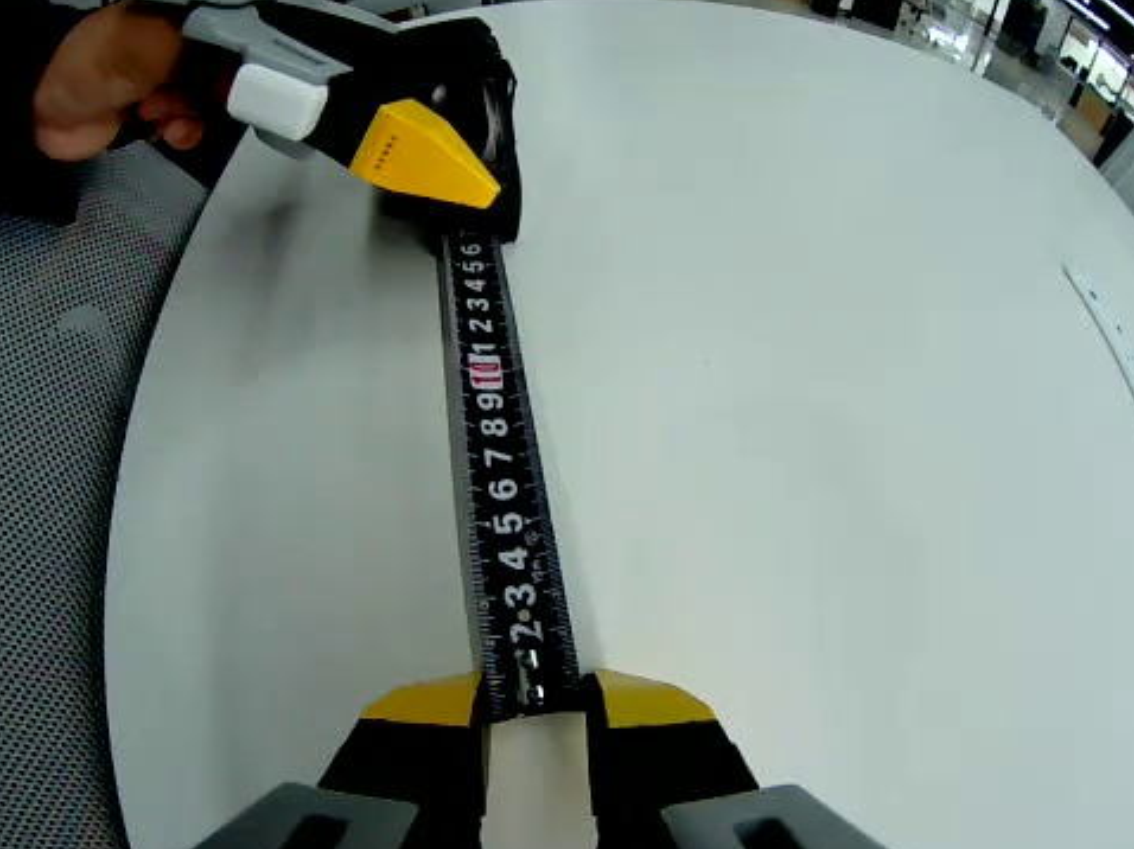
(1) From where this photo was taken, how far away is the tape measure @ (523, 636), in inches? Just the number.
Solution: 4.4
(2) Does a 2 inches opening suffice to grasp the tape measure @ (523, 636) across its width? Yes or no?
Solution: Yes
